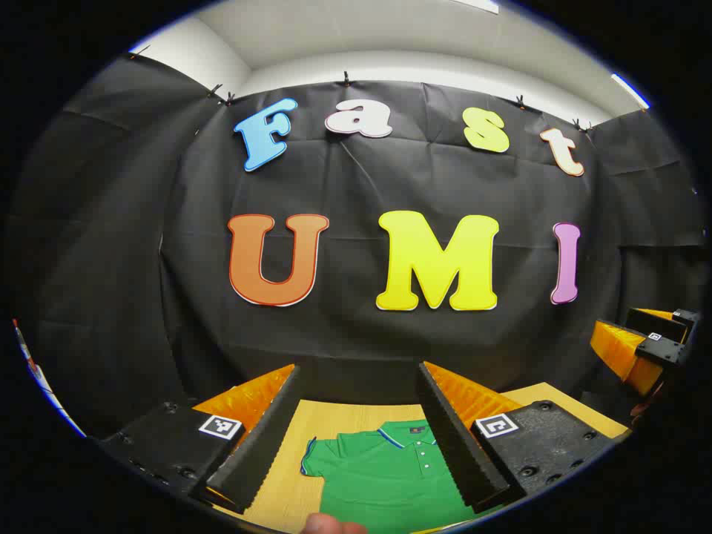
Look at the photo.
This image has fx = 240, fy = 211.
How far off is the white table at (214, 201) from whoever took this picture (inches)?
Not visible.

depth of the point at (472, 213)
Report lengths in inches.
24.1

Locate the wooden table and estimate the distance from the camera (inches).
(328, 419), 19.6 inches

